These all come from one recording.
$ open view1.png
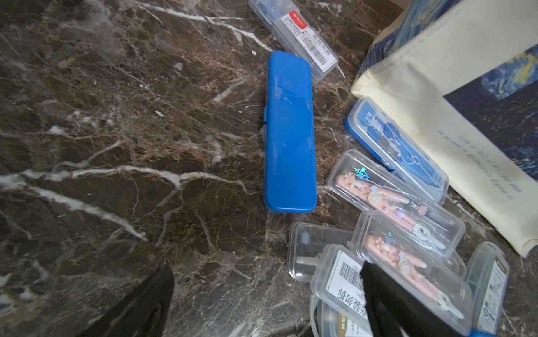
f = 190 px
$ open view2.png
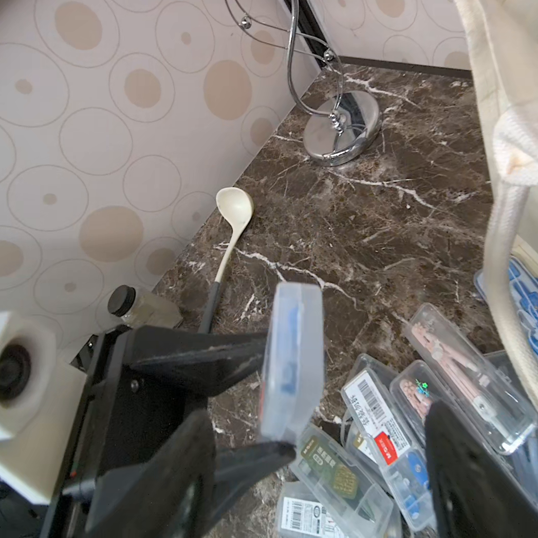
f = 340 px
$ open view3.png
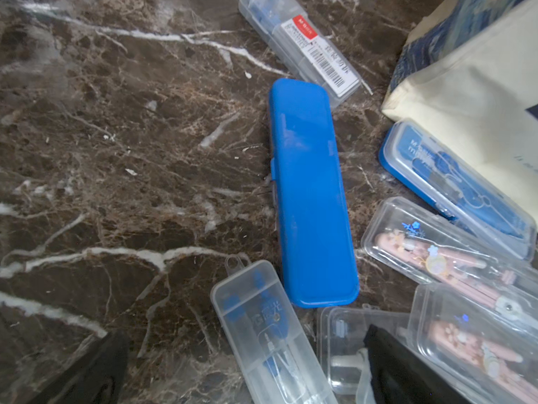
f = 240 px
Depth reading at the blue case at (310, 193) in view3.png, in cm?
17 centimeters.

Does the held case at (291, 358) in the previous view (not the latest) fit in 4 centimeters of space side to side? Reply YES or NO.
YES.

